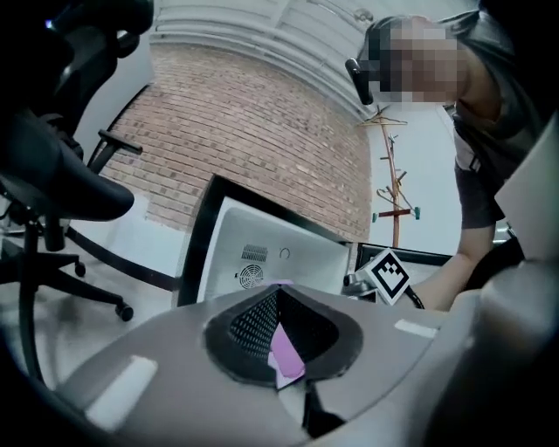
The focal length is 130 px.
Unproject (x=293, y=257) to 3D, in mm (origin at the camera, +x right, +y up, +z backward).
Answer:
(53, -143, -509)

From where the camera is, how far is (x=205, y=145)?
29.96 inches

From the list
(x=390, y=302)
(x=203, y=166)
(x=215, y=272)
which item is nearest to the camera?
(x=390, y=302)

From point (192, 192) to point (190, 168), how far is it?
0.547 ft

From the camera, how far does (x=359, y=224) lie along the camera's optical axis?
1.28 m

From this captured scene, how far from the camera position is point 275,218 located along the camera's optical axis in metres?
0.20

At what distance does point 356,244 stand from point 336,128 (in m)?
1.56

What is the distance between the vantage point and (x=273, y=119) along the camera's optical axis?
0.98 meters

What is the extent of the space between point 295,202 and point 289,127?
0.69 meters

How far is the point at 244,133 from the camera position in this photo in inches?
34.46

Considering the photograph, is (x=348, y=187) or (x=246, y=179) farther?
(x=348, y=187)

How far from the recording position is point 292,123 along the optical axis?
1.05m

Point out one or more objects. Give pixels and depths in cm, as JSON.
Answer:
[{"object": "fridge", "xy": [262, 244], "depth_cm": 42.5}]

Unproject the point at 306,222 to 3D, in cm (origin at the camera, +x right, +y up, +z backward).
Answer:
(4.8, -0.1, -23.8)

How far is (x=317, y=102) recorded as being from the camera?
1234 mm

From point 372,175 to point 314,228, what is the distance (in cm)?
178.5

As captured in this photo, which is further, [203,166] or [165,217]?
[203,166]

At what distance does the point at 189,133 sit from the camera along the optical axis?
714mm
